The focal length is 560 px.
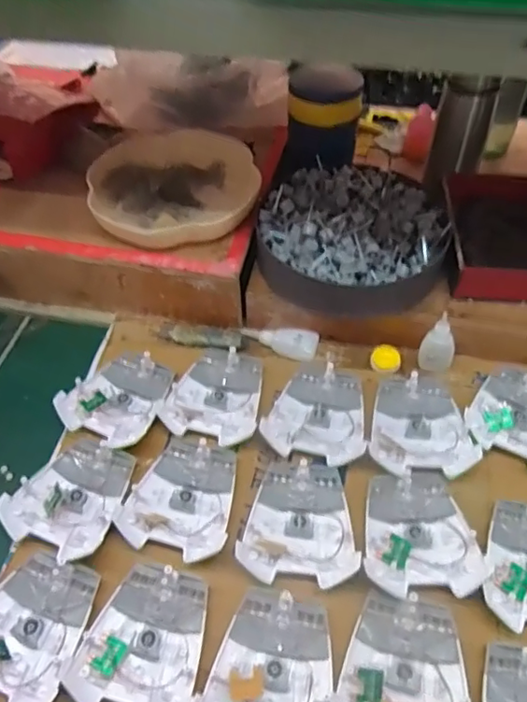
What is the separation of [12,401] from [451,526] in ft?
1.52

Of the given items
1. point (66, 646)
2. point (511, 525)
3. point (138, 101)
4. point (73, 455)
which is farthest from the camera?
point (138, 101)

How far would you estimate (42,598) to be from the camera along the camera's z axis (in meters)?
0.46

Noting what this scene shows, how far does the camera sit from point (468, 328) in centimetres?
60.1

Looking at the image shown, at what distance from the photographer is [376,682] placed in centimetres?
42.0

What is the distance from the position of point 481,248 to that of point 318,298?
0.20 m

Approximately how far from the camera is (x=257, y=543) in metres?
0.48

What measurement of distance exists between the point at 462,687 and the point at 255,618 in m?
0.16

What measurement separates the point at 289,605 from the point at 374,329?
0.968ft

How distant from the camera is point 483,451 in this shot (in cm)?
52.3

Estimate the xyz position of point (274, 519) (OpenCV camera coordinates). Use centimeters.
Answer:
(1.0, 15.2, 50.3)

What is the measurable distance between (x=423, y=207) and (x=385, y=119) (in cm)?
27.0

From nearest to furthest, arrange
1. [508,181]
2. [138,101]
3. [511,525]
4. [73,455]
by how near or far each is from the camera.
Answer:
[511,525]
[73,455]
[508,181]
[138,101]

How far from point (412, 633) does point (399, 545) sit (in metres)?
0.07

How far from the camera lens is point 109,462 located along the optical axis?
0.54m

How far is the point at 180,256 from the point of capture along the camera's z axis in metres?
0.62

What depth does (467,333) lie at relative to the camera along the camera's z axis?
1.977 ft

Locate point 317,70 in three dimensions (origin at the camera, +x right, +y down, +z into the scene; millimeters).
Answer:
(64, -333, 662)

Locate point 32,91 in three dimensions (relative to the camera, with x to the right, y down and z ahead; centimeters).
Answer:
(-30.3, -34.1, 73.1)

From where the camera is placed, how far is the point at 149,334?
655 mm

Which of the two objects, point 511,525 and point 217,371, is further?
point 217,371

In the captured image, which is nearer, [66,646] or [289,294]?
[66,646]
